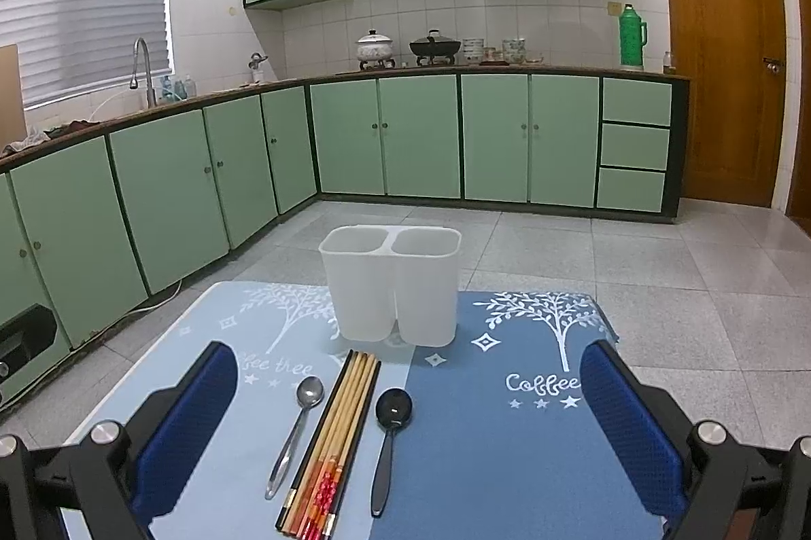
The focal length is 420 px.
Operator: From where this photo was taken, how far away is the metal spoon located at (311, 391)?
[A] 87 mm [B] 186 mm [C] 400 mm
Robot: C
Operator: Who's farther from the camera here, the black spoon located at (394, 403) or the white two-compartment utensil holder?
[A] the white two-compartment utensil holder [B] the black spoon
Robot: A
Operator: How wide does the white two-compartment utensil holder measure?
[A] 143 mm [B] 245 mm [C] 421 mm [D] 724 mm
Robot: A
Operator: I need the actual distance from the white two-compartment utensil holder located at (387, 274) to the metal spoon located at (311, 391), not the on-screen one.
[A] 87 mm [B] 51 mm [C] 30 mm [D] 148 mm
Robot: D
